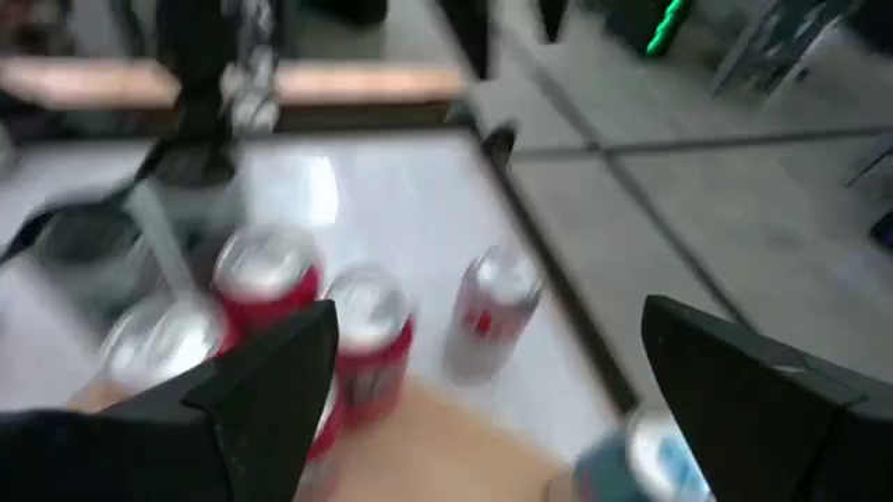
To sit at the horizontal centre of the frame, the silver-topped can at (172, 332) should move right.
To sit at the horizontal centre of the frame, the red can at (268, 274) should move right.
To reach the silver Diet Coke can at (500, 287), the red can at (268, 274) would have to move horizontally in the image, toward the right.
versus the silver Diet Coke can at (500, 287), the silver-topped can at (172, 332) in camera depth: closer
